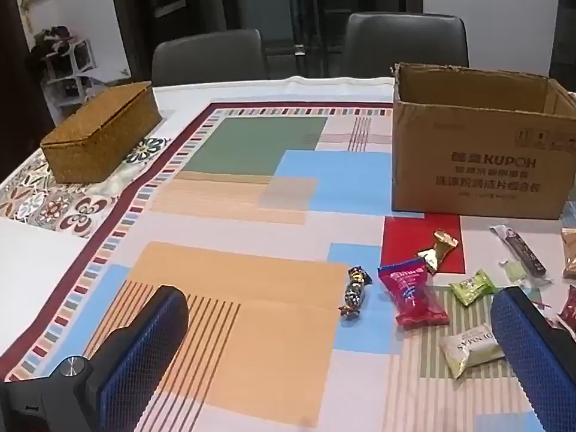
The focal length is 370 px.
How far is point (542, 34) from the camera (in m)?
1.32
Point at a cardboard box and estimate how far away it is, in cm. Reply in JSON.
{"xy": [481, 143], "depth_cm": 38.7}
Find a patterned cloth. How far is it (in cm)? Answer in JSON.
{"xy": [288, 416], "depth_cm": 27.0}
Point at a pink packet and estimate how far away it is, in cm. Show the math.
Position in the image: (405, 281)
Opposite edges: (394, 303), (431, 288)
Span in pixels = sqrt((431 - 394)^2 + (303 - 288)^2) = 40 px
Actual span ≈ 3.9 cm
Depth = focal length * actual span / span in pixels = 370 * 3.9 / 40 = 36.1 cm
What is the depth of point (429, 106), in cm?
37.5
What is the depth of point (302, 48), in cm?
169.4
